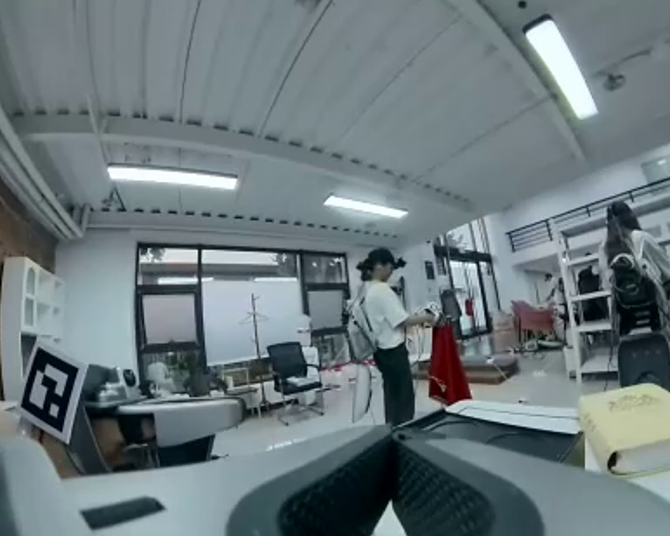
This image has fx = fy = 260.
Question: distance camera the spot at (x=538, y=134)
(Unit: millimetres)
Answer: 2260 mm

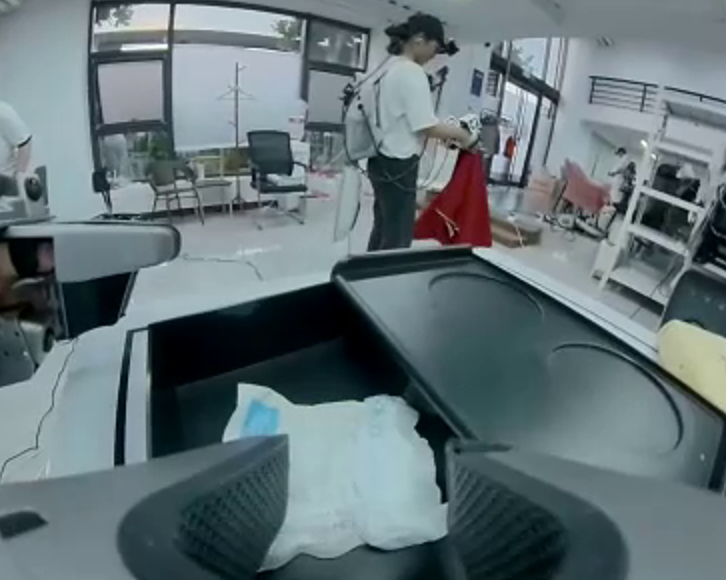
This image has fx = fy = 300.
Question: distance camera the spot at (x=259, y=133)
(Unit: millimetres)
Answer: 2969 mm

